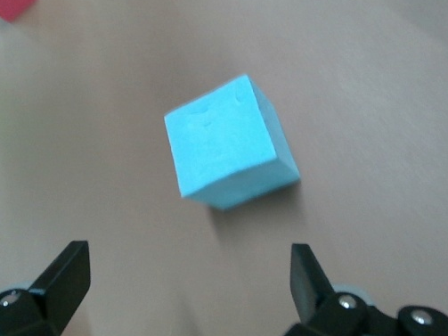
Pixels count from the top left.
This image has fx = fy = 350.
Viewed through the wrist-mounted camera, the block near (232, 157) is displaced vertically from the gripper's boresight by 4 cm up.
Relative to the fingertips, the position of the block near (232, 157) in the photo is higher.
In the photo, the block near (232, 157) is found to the right of the gripper.
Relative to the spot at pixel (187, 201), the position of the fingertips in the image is lower.
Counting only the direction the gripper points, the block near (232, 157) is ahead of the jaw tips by 4 cm.
